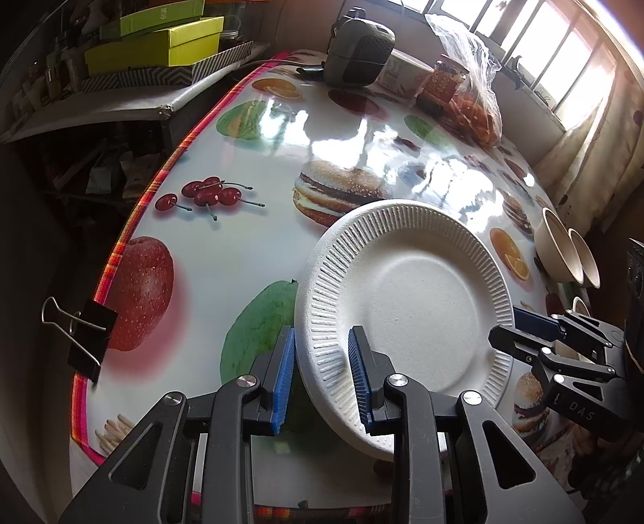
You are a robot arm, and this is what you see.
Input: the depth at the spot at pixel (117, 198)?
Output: 0.421 m
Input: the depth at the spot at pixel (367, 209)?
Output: 0.155 m
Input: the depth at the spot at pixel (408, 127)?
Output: 0.311 m
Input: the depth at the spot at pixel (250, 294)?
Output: 0.146 m
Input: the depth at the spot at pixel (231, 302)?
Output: 0.140 m
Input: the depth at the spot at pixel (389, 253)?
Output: 0.162 m
